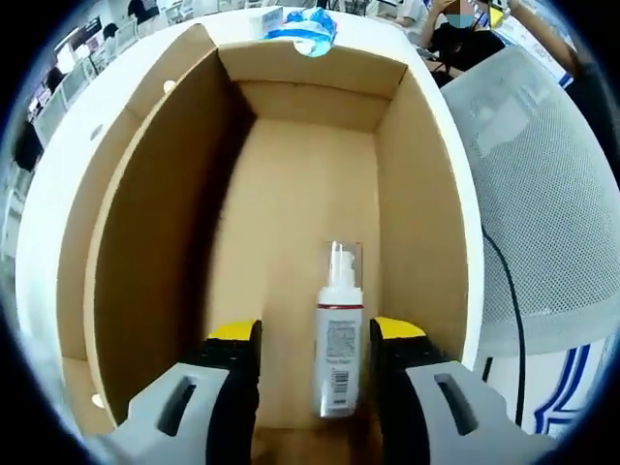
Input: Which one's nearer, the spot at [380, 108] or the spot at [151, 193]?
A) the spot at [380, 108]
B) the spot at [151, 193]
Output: B
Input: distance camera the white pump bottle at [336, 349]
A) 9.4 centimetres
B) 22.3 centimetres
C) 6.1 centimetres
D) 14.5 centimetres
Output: A
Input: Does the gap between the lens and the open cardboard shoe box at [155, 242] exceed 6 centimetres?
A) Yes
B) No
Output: A
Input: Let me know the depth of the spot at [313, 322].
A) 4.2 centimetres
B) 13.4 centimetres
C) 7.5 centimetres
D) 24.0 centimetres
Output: B
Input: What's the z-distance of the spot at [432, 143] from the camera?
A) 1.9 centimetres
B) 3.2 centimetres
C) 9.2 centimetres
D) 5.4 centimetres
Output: C
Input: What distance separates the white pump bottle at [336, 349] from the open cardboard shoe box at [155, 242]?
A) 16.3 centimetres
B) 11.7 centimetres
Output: B
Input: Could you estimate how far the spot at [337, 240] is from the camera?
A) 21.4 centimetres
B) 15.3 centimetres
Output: B
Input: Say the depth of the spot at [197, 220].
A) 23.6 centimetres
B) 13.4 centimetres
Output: B
